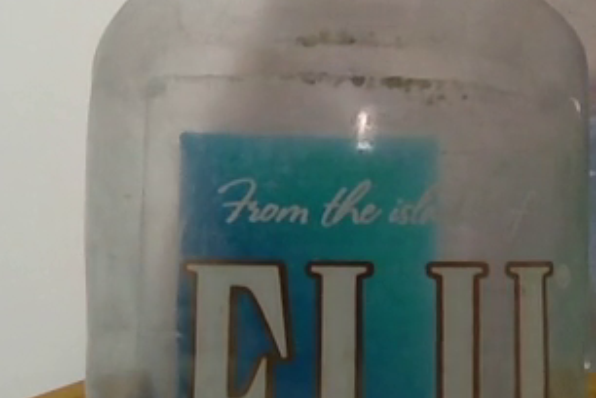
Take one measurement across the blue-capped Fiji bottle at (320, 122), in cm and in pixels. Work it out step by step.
Actual size ~ 5.1 cm
Edges: (88, 122), (585, 122)
Size in pixels = 585 - 88 = 497 px
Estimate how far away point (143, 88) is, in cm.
7.1
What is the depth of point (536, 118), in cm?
7.3
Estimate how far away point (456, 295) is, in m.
0.065
